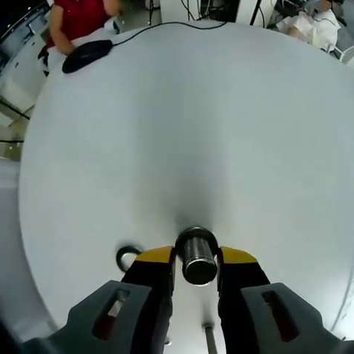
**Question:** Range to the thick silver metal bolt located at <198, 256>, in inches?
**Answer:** 3 in

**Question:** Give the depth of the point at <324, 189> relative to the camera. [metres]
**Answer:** 0.13 m

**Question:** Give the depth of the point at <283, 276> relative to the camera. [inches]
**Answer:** 5 in

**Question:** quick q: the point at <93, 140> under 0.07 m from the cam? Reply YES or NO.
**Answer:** NO

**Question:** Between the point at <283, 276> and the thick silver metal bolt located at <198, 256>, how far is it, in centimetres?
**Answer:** 14 cm

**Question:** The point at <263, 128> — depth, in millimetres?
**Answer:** 152 mm

